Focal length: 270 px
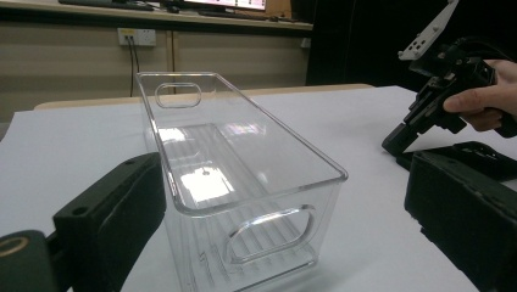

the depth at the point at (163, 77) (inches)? 12.6 inches
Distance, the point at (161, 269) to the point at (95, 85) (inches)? 56.4 inches
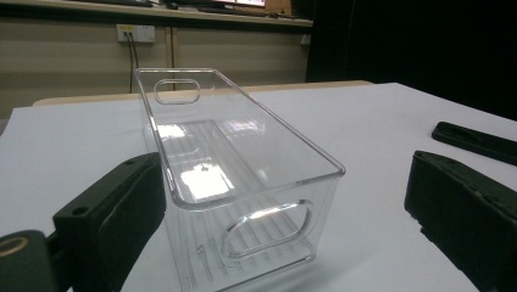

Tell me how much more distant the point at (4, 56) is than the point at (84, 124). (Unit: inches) 30.2 inches
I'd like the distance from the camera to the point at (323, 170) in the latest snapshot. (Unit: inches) 6.8 inches
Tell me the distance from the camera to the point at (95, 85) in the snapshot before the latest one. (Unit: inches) 52.5 inches
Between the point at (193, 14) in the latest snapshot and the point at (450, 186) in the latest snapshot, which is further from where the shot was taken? the point at (193, 14) in the latest snapshot
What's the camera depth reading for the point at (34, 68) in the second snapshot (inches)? 46.5 inches
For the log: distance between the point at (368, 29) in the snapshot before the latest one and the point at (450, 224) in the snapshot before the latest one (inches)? 60.9 inches
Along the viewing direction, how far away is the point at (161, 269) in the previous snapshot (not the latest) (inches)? 7.2 inches
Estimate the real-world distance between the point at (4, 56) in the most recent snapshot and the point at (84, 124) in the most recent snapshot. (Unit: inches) 47.1 inches
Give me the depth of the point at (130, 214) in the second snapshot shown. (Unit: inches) 2.7 inches
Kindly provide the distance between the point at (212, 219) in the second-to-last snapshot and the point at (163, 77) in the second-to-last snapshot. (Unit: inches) 9.6 inches
